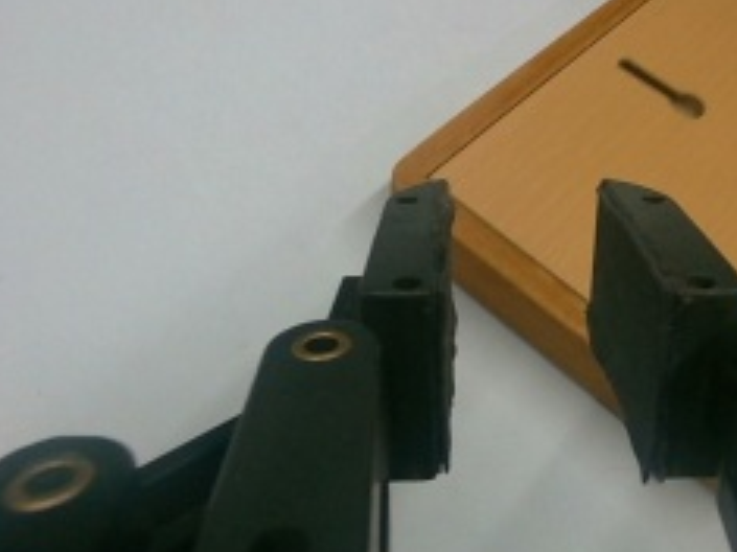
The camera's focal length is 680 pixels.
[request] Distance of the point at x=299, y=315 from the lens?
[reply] roughly 18.4 centimetres
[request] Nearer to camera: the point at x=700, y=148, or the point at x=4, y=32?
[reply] the point at x=700, y=148
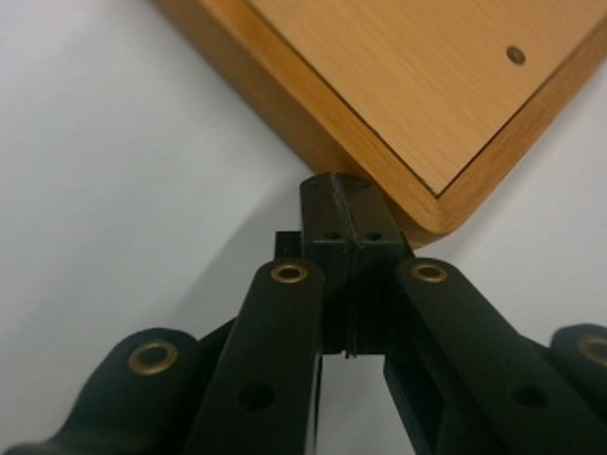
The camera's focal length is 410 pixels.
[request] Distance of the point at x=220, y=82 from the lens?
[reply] roughly 12.5 centimetres
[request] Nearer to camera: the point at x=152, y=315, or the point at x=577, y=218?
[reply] the point at x=152, y=315
